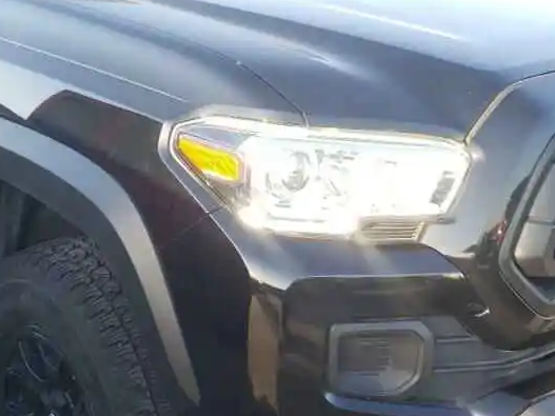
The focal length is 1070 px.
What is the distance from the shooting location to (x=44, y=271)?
2533 mm

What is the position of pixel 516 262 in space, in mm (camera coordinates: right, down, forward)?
(459, 104, 2084)

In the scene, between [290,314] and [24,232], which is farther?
[24,232]

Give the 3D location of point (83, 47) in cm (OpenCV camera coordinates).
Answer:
(-45, -37, 246)

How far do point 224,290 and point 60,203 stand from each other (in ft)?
1.74

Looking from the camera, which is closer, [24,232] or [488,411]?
[488,411]

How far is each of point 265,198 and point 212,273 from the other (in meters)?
0.18

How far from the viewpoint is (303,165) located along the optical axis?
82.0 inches

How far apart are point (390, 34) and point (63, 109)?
76cm

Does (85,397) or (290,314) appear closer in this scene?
(290,314)

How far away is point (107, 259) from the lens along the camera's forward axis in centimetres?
233

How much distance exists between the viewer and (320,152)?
208cm

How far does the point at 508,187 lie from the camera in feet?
6.80

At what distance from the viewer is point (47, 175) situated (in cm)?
244

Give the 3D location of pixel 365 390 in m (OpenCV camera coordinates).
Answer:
(0.17, 0.34, 2.08)

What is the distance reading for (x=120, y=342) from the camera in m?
2.36

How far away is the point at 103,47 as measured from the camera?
2.43 m

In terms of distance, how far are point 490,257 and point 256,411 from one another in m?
0.54

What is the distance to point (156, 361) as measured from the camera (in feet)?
7.46

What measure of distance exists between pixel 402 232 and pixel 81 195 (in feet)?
2.38

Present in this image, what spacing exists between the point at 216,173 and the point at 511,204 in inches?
22.6
